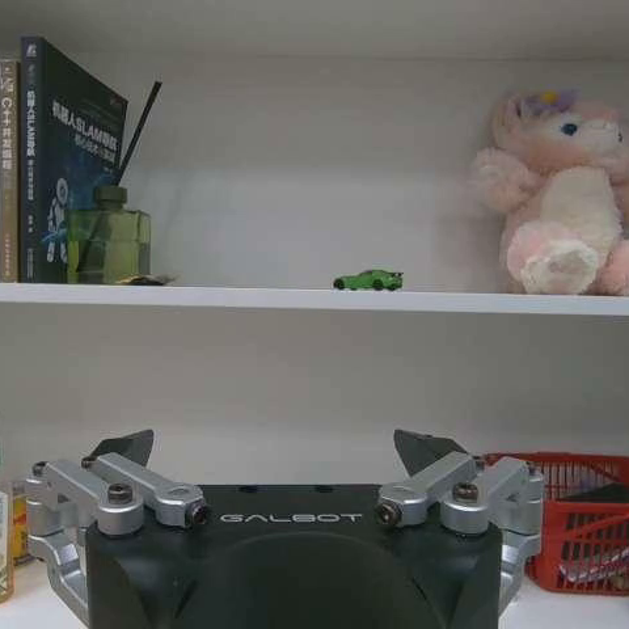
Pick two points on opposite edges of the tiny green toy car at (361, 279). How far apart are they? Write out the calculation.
Physical size ≈ 7.9 cm
Opposite edges: (334, 279), (402, 279)
Size in pixels = 402 - 334 = 68 px
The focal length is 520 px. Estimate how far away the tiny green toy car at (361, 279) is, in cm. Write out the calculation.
Distance from the camera = focal length * physical size / size in pixels = 520 * 7.9 / 68 = 60.4 cm
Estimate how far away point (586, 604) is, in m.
0.580
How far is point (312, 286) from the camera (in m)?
0.740
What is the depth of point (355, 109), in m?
0.722
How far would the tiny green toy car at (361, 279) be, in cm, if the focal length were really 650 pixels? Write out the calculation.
Distance from the camera = focal length * physical size / size in pixels = 650 * 7.9 / 68 = 75.5 cm
